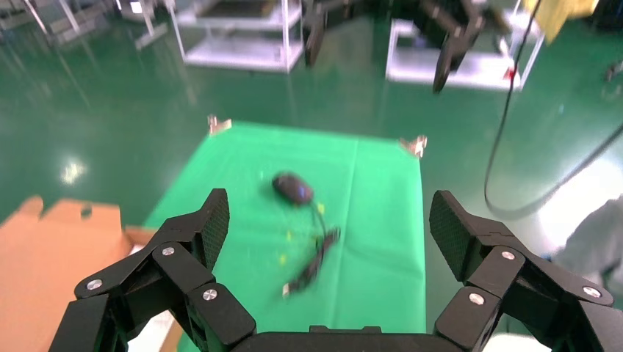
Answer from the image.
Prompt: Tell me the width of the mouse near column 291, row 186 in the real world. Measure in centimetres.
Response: 5.4 centimetres

